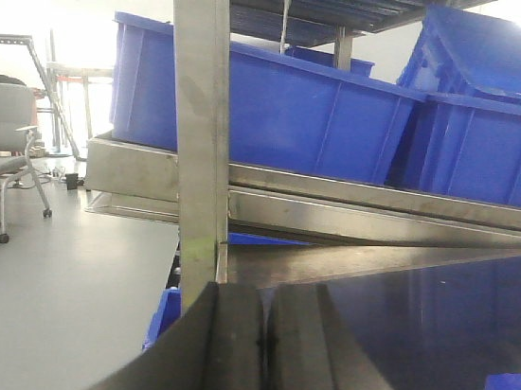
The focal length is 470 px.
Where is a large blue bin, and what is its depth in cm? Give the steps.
Pixel: (476, 149)
Edge pixels: (478, 199), (494, 101)
Span in the image = √((494 - 478)² + (199 - 101)²) = 99 px
Real span ≈ 14.1 cm
Distance from the camera = focal length · real span / span in the image = 470 · 14.1 / 99 = 66.9 cm
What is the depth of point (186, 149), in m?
0.565
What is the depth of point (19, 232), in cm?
239.1
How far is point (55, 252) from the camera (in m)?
2.153
